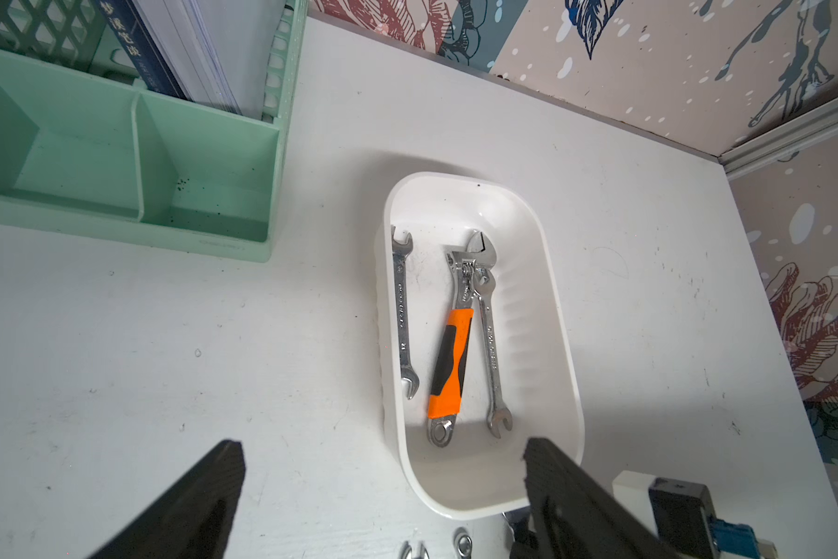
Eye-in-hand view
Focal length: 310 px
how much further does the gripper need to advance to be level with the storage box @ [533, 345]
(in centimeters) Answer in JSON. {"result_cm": 17.4}
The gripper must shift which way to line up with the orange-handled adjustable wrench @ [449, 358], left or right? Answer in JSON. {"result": "right"}
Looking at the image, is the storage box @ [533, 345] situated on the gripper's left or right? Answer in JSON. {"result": "right"}
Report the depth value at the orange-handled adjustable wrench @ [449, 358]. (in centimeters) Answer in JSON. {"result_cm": 29.5}
